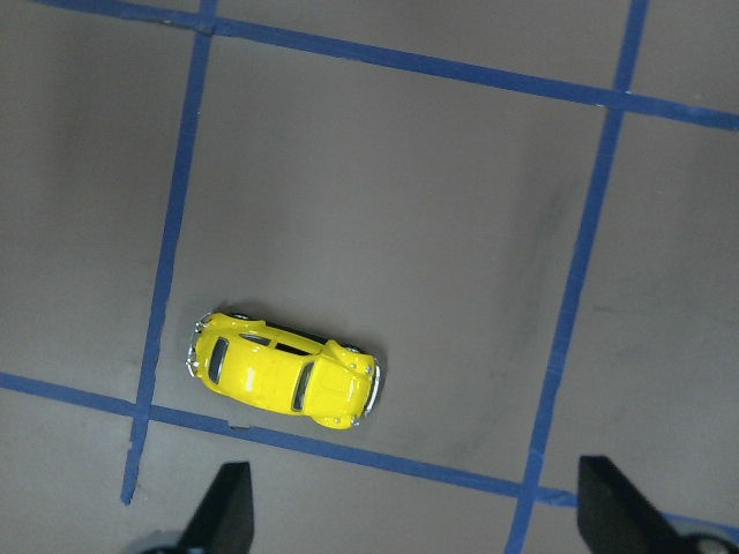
How far from the camera would you say point <364, 52> is? Tell me briefly.
Answer:
Somewhere near 30.8 cm.
For the log: distance between point <273, 391> and point <403, 313>? Answer in a sentence.
Answer:
I get 8.9 cm.
Find the distance between point <39, 75> and the camera. Answer in a sentence.
Answer:
Point <39, 75> sits about 31.9 cm away.
how far away is point <621, 151> from the camera in this shot
Answer in a sentence.
Answer:
Point <621, 151> sits about 30.7 cm away.
Can you tell how far point <273, 391> is from the camera? Answer in a sentence.
Answer:
Its depth is about 29.7 cm.
Estimate how far from the lens point <523, 121> is. Tell me briefly.
Answer:
30.8 cm or so.
depth of point <189, 148>
Tell me briefly.
Answer:
Close to 31.9 cm.
